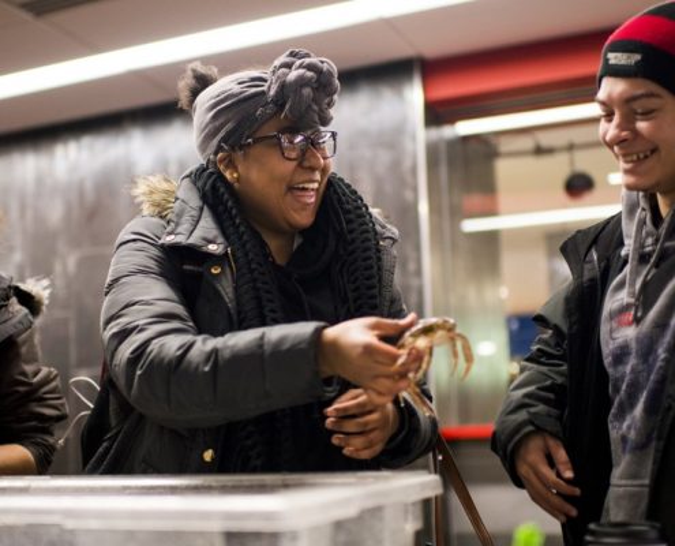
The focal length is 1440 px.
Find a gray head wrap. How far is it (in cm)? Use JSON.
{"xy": [265, 100], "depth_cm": 229.1}
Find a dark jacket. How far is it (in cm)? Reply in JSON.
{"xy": [207, 346], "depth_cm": 196.0}
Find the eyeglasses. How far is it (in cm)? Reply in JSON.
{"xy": [300, 144], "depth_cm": 228.7}
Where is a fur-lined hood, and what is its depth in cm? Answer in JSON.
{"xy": [197, 214], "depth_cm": 225.6}
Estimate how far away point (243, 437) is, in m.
2.150
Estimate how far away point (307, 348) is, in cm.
189.4
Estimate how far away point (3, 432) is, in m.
2.745
